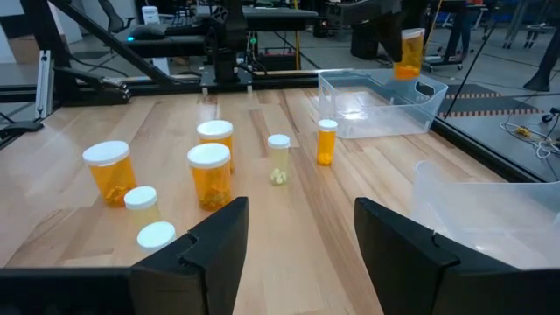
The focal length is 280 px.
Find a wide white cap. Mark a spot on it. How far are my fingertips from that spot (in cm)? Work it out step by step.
Where the fingertips would meet: at (306, 207), depth ≈ 10.9 cm
Wide white cap: at (141, 198), depth ≈ 25.0 cm
Forward = object depth − fingertip depth = 25.0 − 10.9 = 14.1 cm
Right of the fingertips ≈ -13.2 cm
Down from the fingertips ≈ 1.6 cm
Straight-line distance = √(forward² + right² + down²) = √(14.1² + (-13.2)² + 1.6²) = 19.4 cm
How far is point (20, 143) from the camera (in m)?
0.470
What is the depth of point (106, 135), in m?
0.501
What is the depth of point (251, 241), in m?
0.291
